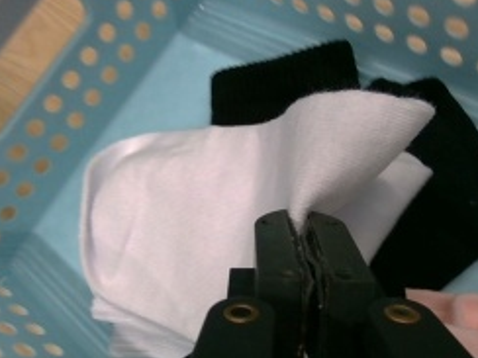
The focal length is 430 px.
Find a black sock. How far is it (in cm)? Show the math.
Position in the image: (257, 87)
Edge pixels: (211, 104), (356, 66)
Size in pixels = √((356 − 211)² + (104 − 66)²) = 150 px
Actual size ≈ 6.8 cm
Depth = focal length × actual size / size in pixels = 430 × 6.8 / 150 = 19.5 cm
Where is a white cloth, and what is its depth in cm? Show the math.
Position in the image: (181, 184)
Edge pixels: (85, 265), (423, 185)
Size in pixels = √((423 − 85)² + (265 − 185)²) = 347 px
Actual size ≈ 14.0 cm
Depth = focal length × actual size / size in pixels = 430 × 14.0 / 347 = 17.3 cm
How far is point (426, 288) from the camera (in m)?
0.159
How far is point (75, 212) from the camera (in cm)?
23.0
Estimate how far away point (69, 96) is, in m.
0.214
